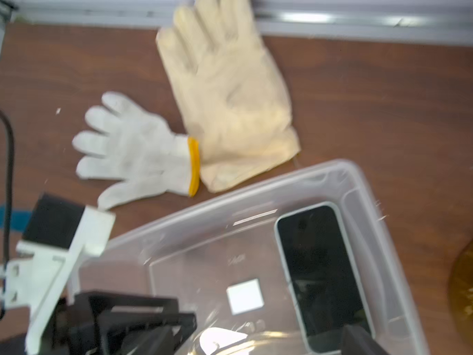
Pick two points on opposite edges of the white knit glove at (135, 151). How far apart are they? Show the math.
True span ≈ 15.1 cm
Endpoints: (126, 96), (143, 198)
Span in the image = √((143 − 126)² + (198 − 96)²) = 103 px
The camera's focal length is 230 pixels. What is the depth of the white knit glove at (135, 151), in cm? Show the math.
Distance from the camera = focal length × true span / span in the image = 230 × 15.1 / 103 = 33.7 cm
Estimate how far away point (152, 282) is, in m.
0.306
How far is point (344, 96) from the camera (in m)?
0.285
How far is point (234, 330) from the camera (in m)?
0.280
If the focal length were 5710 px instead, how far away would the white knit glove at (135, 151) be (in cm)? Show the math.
Distance from the camera = focal length × true span / span in the image = 5710 × 15.1 / 103 = 837.1 cm
